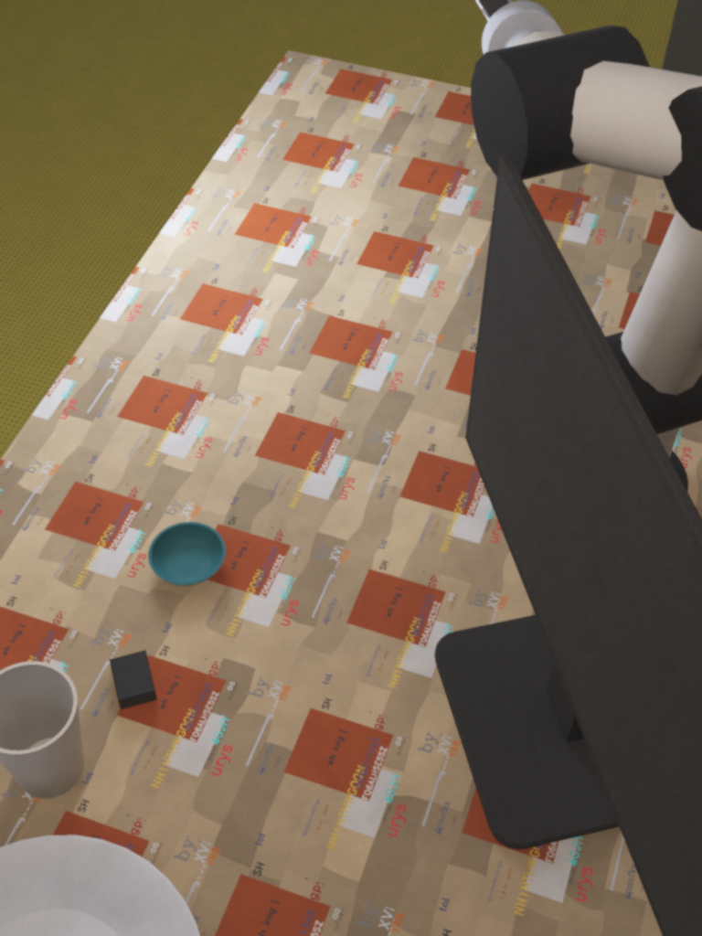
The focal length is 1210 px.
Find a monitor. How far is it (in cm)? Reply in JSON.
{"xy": [583, 584], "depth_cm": 93.9}
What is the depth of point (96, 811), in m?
1.063
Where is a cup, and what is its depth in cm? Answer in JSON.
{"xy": [35, 722], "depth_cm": 108.2}
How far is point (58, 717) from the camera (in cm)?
107.9
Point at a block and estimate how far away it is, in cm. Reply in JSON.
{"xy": [132, 679], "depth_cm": 112.6}
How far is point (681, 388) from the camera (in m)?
1.099
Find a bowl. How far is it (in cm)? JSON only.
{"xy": [186, 553], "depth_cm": 123.4}
